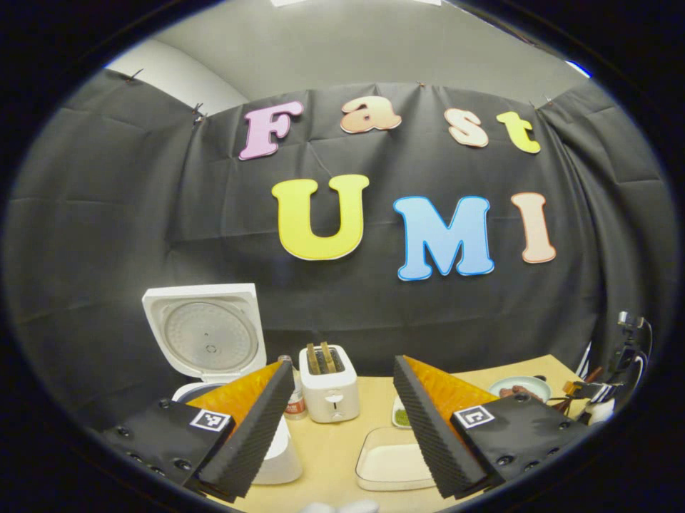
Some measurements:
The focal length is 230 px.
Prompt: What's the range from the camera to the white toaster seen at column 330, row 388?
Response: about 443 mm

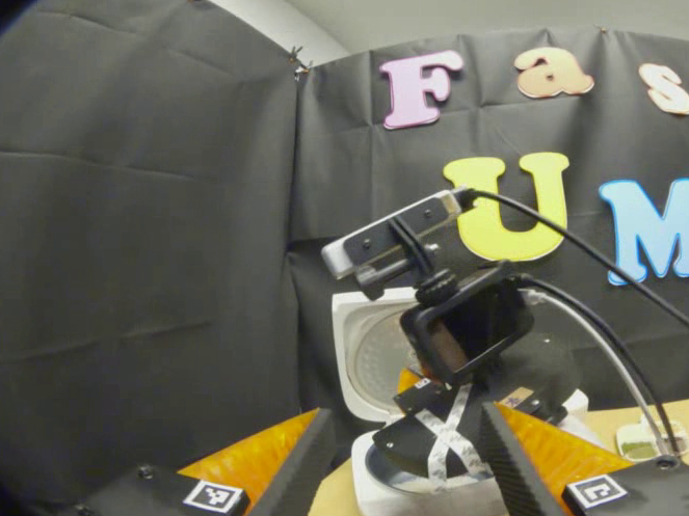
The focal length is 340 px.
Prompt: What's the range from the camera to the divided dish seen at column 639, row 441?
Response: about 372 mm

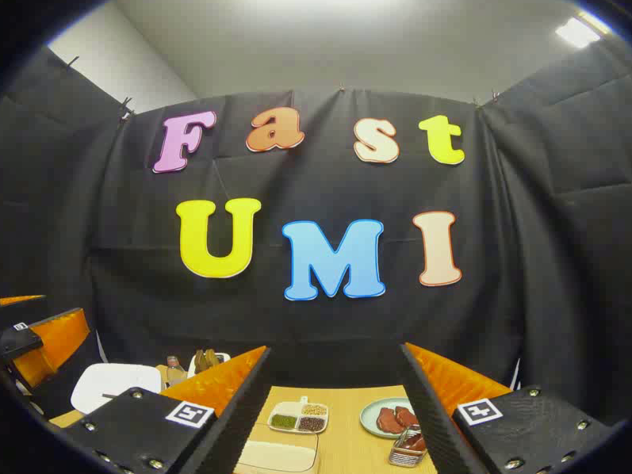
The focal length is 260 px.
Prompt: What's the range from the camera to the round plate seen at column 368, row 418?
Response: about 488 mm

